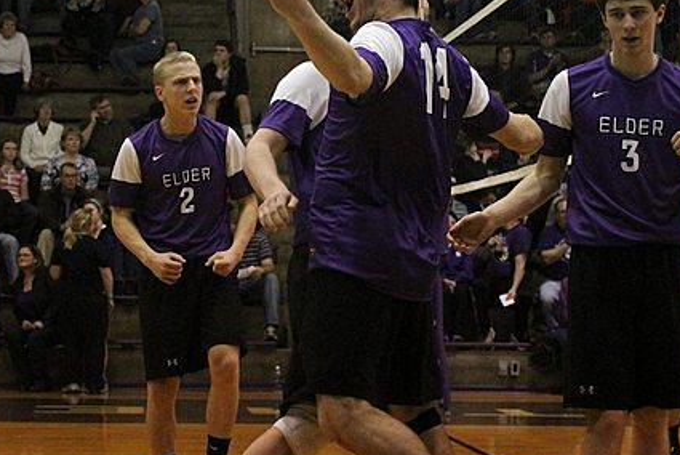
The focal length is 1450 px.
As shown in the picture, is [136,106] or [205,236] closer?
[205,236]

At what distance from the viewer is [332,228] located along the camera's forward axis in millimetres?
4344

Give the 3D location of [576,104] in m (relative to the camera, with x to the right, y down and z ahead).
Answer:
(0.84, -0.44, 5.19)

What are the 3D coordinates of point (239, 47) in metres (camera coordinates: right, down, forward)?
(-1.51, -2.69, 21.60)

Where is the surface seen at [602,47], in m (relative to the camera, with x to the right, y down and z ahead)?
(2.77, -1.90, 15.40)

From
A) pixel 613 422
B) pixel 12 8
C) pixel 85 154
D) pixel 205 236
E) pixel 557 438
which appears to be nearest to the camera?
pixel 613 422

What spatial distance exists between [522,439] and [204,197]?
4279 millimetres

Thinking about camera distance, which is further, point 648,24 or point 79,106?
point 79,106

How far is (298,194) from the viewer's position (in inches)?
229

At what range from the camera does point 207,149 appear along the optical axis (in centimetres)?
695

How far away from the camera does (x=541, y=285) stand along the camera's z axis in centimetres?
1516

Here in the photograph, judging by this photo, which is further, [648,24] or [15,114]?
[15,114]

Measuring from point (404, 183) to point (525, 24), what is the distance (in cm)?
1477

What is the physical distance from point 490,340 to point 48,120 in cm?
587

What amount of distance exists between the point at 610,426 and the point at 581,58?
1153 centimetres

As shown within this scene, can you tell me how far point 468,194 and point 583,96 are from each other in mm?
11359

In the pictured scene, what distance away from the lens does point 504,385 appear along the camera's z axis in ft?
49.0

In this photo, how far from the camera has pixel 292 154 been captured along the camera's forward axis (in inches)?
221

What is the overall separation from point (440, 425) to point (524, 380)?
10.4 metres

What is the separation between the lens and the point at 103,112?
17673 millimetres

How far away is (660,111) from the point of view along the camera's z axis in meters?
5.09

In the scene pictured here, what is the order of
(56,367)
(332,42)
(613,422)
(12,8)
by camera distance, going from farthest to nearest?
(12,8)
(56,367)
(613,422)
(332,42)

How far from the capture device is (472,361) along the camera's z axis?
15.0 m
